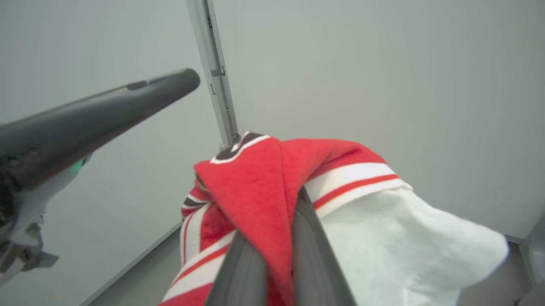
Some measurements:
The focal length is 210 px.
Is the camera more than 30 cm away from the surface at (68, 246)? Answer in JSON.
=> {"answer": true}
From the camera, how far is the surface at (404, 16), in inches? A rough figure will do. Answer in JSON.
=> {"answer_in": 17}
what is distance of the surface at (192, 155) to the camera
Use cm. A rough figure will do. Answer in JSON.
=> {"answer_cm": 70}
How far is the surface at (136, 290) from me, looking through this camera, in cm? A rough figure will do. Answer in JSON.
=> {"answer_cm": 63}
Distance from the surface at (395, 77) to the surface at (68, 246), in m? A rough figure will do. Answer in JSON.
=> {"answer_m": 0.87}
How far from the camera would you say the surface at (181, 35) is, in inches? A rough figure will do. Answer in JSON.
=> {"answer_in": 23}
